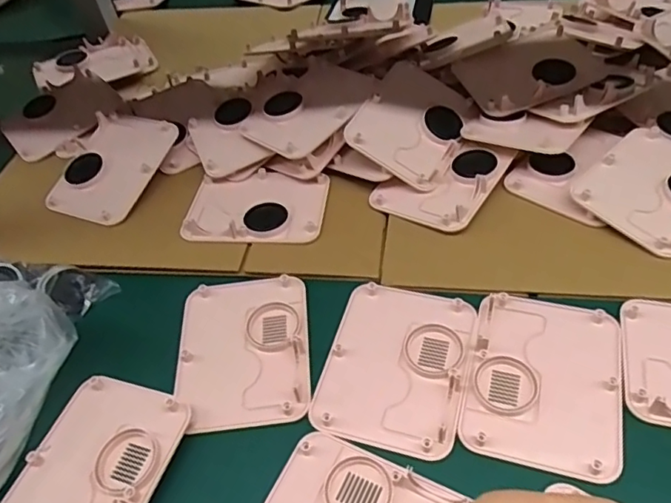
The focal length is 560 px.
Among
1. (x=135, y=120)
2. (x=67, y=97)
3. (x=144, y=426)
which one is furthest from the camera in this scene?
(x=67, y=97)

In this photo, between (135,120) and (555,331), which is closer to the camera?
(555,331)

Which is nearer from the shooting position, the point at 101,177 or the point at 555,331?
the point at 555,331

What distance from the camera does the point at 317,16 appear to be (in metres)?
0.793

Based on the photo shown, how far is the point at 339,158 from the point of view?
0.537 m

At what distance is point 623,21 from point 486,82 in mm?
245

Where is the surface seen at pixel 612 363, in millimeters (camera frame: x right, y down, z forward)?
(187, 76, 382)

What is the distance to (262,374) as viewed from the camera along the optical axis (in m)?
0.407

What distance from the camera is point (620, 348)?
0.389 meters

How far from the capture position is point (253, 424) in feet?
1.248

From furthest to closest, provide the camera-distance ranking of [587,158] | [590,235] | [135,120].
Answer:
[135,120] → [587,158] → [590,235]

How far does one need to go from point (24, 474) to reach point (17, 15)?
0.925 metres

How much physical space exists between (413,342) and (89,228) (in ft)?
1.063

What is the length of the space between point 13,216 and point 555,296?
0.507 m

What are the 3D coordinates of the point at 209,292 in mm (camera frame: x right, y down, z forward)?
(-103, 33, 460)

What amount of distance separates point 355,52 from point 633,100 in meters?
0.287

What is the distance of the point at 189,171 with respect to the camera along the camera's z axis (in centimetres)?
59.3

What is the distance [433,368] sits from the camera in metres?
0.395

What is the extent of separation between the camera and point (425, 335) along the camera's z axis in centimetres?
41.2

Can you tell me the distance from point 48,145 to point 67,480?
0.406m

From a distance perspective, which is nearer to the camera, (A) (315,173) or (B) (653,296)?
(B) (653,296)

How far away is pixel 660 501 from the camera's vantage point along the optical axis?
0.324 meters

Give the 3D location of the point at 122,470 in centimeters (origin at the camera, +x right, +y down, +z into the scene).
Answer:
(-13.8, 14.1, 36.5)
